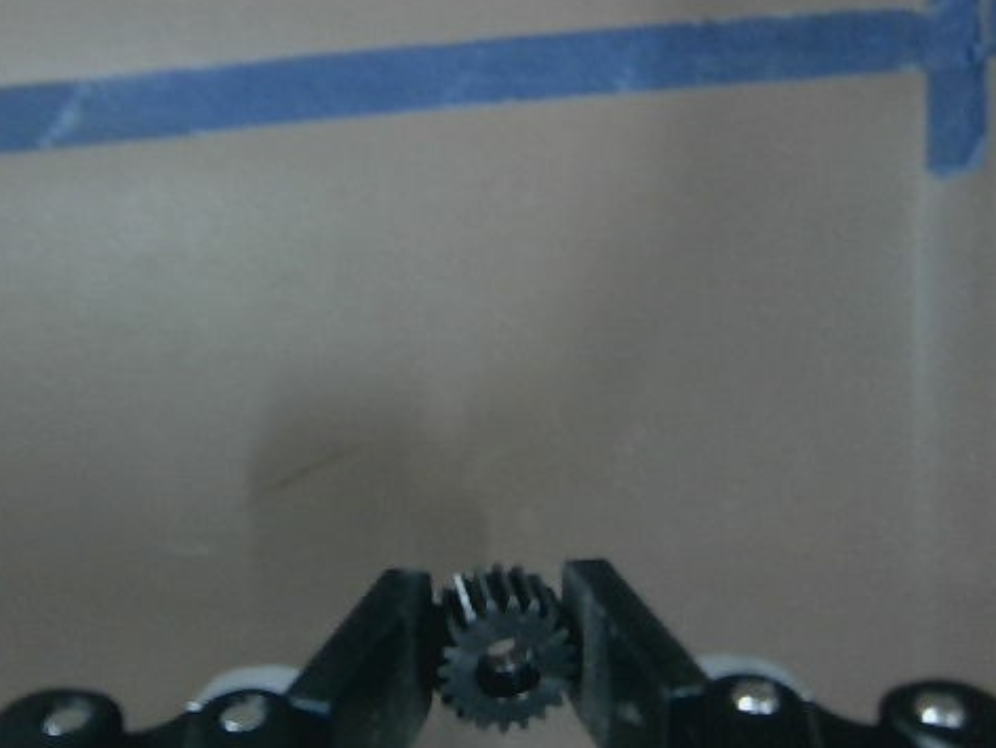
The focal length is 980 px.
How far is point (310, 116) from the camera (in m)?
0.15
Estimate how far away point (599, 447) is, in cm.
16.5
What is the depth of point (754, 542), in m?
0.17
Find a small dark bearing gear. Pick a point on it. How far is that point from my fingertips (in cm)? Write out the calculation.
Where the fingertips would meet: pixel (492, 613), depth ≈ 16.0 cm
Small dark bearing gear: pixel (510, 658), depth ≈ 13.1 cm
Forward = object depth - fingertip depth = 13.1 - 16.0 = -2.9 cm
Right of the fingertips ≈ 0.0 cm
Down from the fingertips ≈ -0.4 cm
Straight-line distance = sqrt(forward^2 + right^2 + down^2) = sqrt((-2.9)^2 + 0.0^2 + (-0.4)^2) = 2.9 cm
